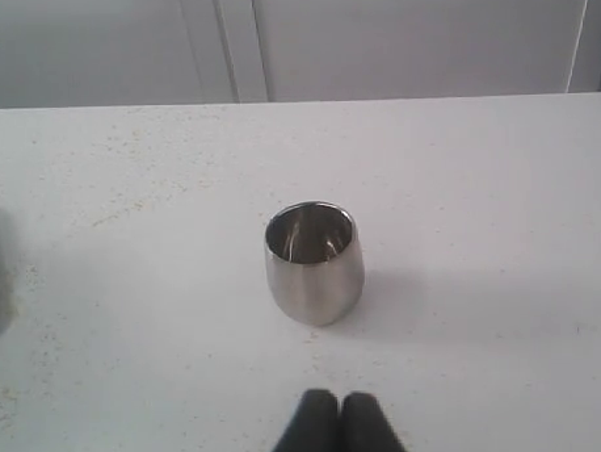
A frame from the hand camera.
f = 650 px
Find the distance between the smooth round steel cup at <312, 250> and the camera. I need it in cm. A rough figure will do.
50

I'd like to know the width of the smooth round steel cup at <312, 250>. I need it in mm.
70

